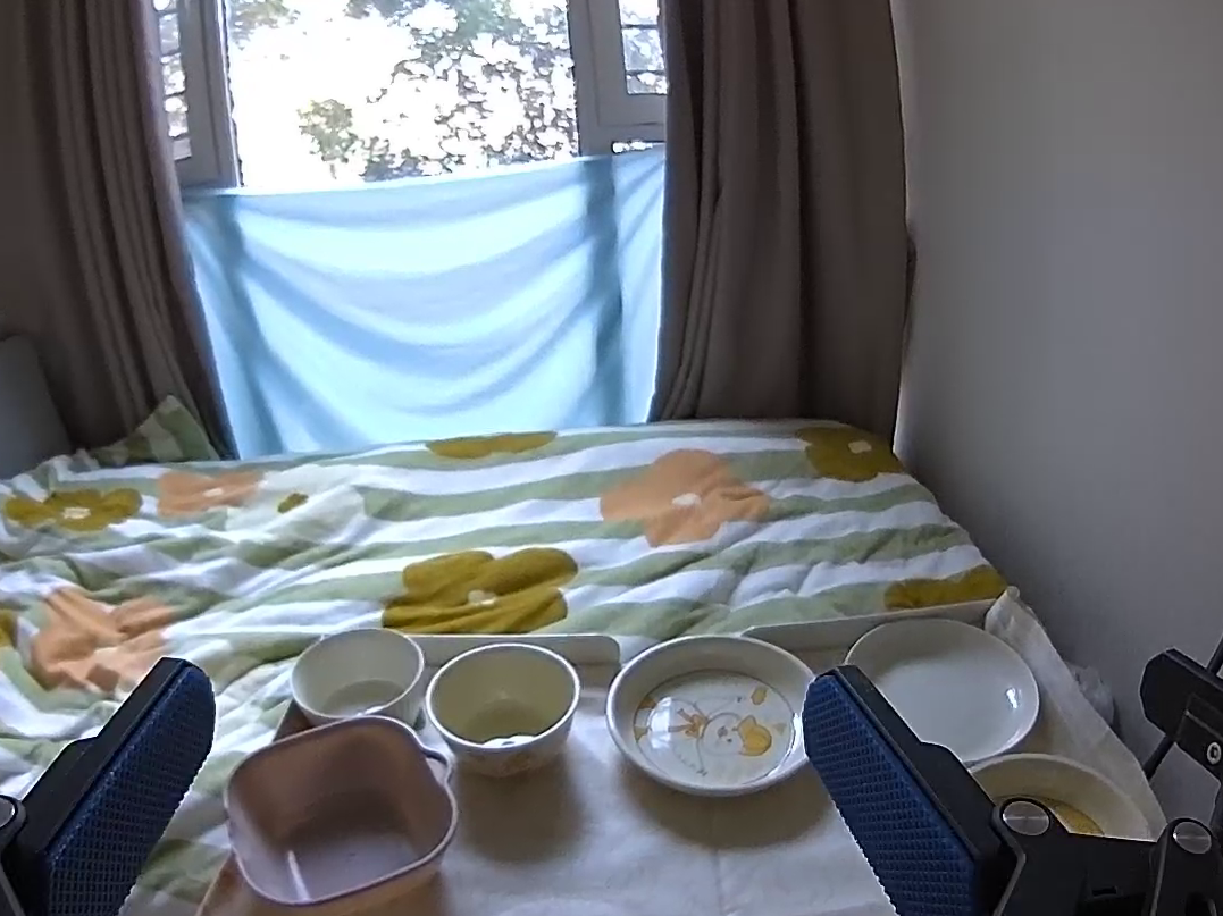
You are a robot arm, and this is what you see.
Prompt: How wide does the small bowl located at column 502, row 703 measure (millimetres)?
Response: 106 mm.

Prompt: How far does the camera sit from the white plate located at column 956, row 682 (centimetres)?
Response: 47.9 cm.

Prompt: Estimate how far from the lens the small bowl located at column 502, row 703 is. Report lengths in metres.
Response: 0.510 m.

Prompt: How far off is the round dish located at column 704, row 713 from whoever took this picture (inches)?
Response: 19.7 in.

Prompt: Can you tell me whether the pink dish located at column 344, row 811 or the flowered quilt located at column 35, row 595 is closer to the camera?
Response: The pink dish.

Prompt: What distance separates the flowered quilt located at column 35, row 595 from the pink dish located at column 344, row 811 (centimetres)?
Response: 77.3 cm.

